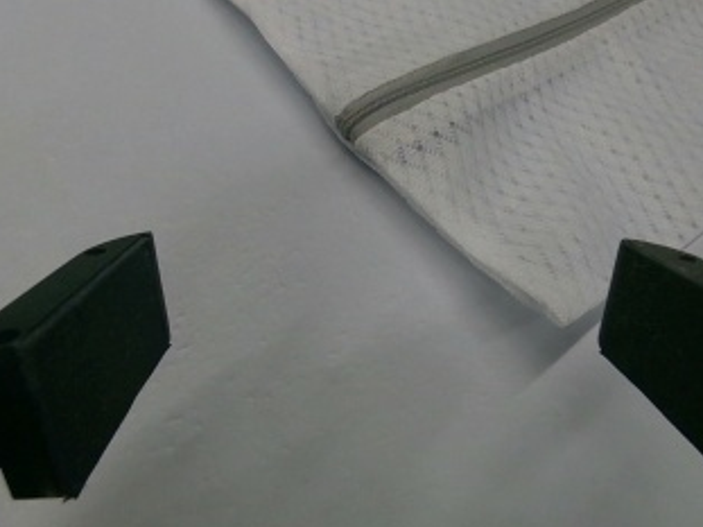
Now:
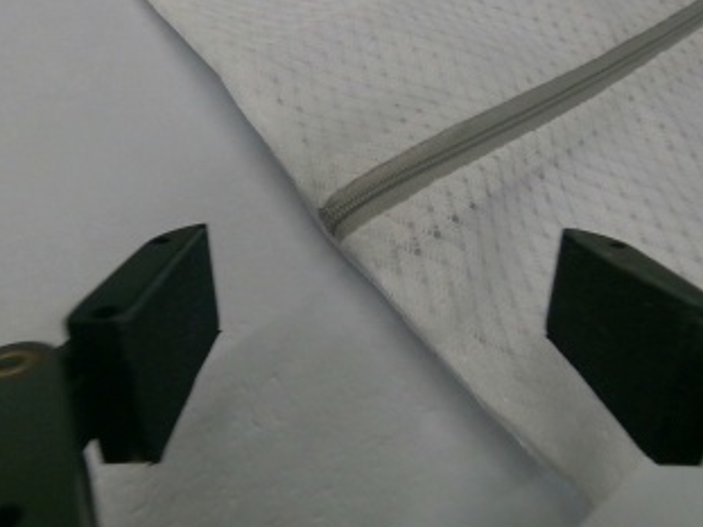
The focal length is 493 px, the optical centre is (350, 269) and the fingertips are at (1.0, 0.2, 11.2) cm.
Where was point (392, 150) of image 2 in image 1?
[398, 71]
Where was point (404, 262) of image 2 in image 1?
[408, 155]
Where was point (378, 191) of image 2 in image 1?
[386, 100]
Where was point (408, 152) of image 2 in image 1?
[411, 73]
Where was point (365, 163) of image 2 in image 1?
[375, 81]
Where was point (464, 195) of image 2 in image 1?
[459, 107]
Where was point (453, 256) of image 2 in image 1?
[449, 151]
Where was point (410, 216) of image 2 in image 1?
[413, 120]
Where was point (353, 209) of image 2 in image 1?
[366, 114]
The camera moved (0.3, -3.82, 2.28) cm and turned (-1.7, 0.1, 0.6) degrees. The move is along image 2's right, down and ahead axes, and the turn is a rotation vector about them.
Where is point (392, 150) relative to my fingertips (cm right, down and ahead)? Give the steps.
Same point in image 1: (398, 71)
Lens distortion: small
With the camera's turn undone = (398, 71) rotated by (1.7, -0.1, -0.6) degrees = (396, 53)
Disparity in y = 53 - 150 = -97 px
Pixels from centre = 53 - 269 = -216 px
Depth = (focal length * move down - pixels from centre * move ahead) / disparity = (493 * (-3.82) - (-216) * 2.28) / (-97) = (-1883.26 - (-492.48)) / (-97) = -1390.78 / (-97) = 14.3 cm
Right of the camera = (x - centre x) * depth / focal length = (392 - 350) * 14.3 / 493 = 1.2 cm
Down from the camera = (y - centre y) * depth / focal length = (150 - 269) * 14.3 / 493 = -3.5 cm
Offset = (right, down, depth) - fingertips = (1.2, -3.5, 14.3) - (1.0, 0.2, 11.2) = (0.2, -3.7, 3.1) cm
Would closing now pinch that exact spot? no
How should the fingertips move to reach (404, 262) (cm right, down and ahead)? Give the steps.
Same point in image 1: (408, 155)
Lens distortion: small
With the camera's turn undone = (408, 155) rotated by (1.7, -0.1, -0.6) degrees = (406, 139)
Disparity in y = 139 - 262 = -123 px
Pixels from centre = 139 - 269 = -130 px
Depth = (focal length * move down - pixels from centre * move ahead) / disparity = (493 * (-3.82) - (-130) * 2.28) / (-123) = (-1883.26 - (-296.4)) / (-123) = -1586.86 / (-123) = 12.9 cm
Right of the camera = (x - centre x) * depth / focal length = (404 - 350) * 12.9 / 493 = 1.4 cm
Down from the camera = (y - centre y) * depth / focal length = (262 - 269) * 12.9 / 493 = -0.2 cm
Offset = (right, down, depth) - fingertips = (1.4, -0.2, 12.9) - (1.0, 0.2, 11.2) = (0.4, -0.4, 1.7) cm
Would closing now pinch that exact spot? no
